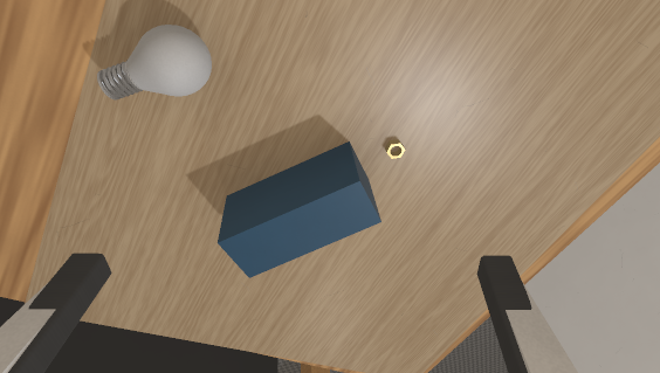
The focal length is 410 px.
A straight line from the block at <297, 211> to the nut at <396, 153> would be 7.0 cm long.
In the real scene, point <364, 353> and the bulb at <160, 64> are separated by 28.2 cm, point to point.
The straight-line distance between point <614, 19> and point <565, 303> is 55.5 cm.
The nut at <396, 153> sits 23.8 cm from the camera.
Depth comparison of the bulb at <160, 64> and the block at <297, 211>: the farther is the block.
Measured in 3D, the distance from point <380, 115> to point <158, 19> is 11.6 cm.
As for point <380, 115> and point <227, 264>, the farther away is point <227, 264>.
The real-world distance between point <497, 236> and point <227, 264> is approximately 18.9 cm.
